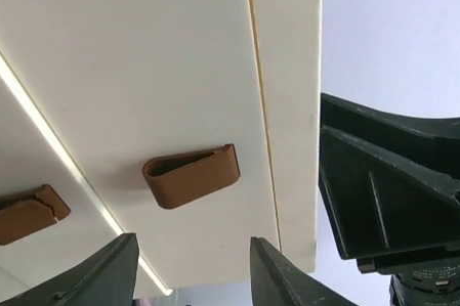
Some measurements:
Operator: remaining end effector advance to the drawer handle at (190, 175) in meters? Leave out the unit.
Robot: 0.024
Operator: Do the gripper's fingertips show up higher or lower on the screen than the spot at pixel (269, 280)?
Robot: higher
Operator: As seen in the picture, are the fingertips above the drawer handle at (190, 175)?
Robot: no
